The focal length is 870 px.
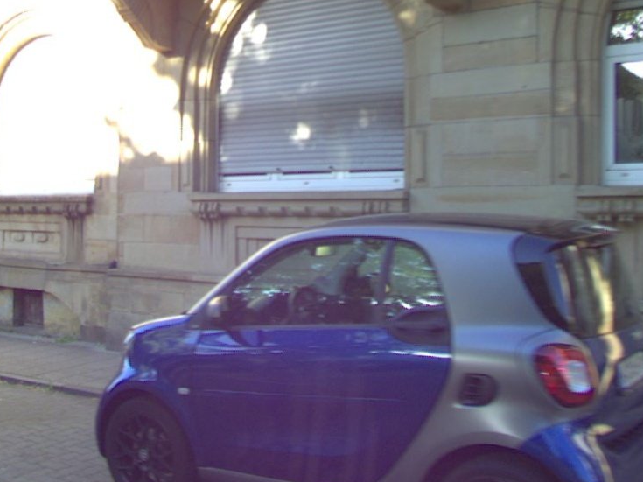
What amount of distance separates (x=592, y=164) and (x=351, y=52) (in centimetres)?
230

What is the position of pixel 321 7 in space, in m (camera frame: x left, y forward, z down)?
(0.02, 8.16, -2.10)

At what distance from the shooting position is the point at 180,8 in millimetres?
8678

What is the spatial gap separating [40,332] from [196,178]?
3.10 meters

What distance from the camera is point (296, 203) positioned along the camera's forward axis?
797 centimetres

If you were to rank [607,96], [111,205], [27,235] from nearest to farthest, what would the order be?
[607,96], [111,205], [27,235]

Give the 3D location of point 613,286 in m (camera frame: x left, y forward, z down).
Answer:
(-1.17, 3.92, 0.18)

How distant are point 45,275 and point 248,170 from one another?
3.13m

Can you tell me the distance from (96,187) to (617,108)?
5.49m

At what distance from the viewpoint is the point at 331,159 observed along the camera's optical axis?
26.9 feet

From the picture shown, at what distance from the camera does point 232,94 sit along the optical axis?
865cm

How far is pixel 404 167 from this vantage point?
308 inches

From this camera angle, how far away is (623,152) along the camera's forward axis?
698 cm

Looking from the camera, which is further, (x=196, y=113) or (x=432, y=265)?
(x=196, y=113)

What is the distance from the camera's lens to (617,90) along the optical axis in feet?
23.0

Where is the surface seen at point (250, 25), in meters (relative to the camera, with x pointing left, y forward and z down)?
(0.70, 8.53, -2.06)

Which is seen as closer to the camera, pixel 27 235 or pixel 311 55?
pixel 311 55

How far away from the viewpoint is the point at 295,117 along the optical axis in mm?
8326

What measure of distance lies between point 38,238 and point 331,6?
15.3 ft

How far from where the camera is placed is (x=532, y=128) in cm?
703

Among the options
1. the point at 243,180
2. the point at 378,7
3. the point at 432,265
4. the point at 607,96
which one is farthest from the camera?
the point at 243,180

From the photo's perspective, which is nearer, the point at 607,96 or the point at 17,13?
the point at 607,96

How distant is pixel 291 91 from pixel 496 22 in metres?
2.05
